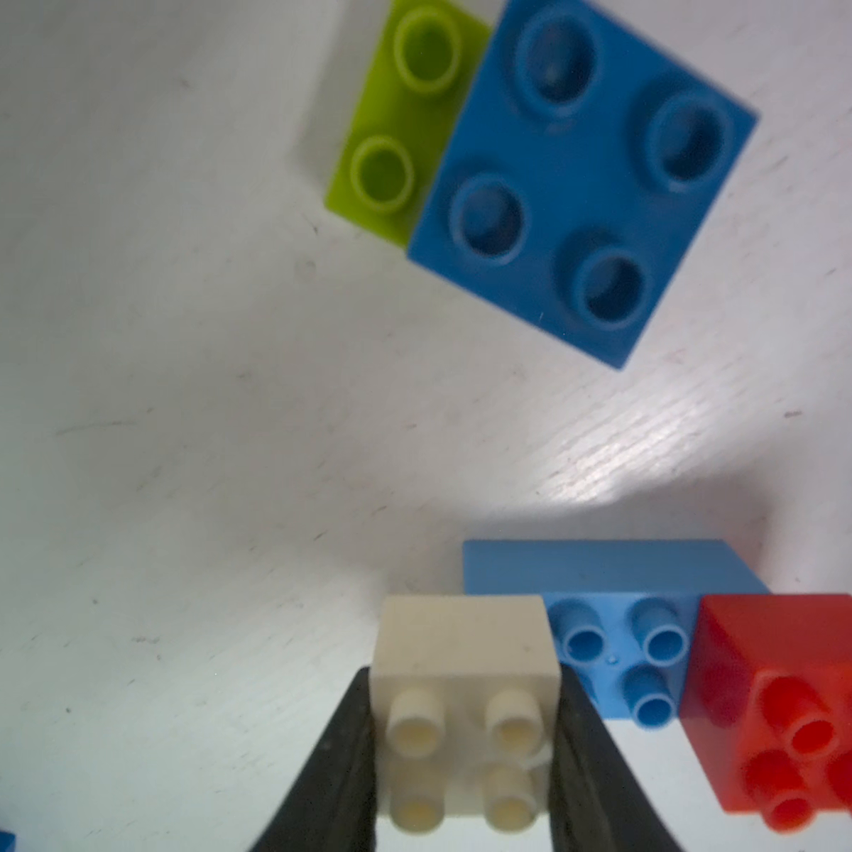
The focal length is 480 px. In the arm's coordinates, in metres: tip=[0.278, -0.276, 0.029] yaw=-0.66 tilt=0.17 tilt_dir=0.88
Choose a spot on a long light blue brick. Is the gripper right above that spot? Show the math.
Long light blue brick: at (605, 572)
Going straight down, the gripper lands at: (469, 690)
Gap right in the picture ≈ 0.028 m
Gap up in the picture ≈ 0.019 m
Picture right, in the arm's axes = (cos(yaw), sin(yaw)) = (cos(-0.66), sin(-0.66)) = (0.790, -0.613)
Picture up, in the arm's axes = (-sin(yaw), cos(yaw)) = (0.613, 0.790)
Move = gap right · picture right + gap up · picture up = 0.028 · (0.790, -0.613) + 0.019 · (0.613, 0.790) = (0.034, -0.002) m
New position = tip + move = (0.278, -0.276) + (0.034, -0.002) = (0.312, -0.278) m
Length of the move = √(0.034² + (-0.002)²) = 0.034 m
Lined up (within 0.02 m)? 0.034 ≥ 0.02, so no
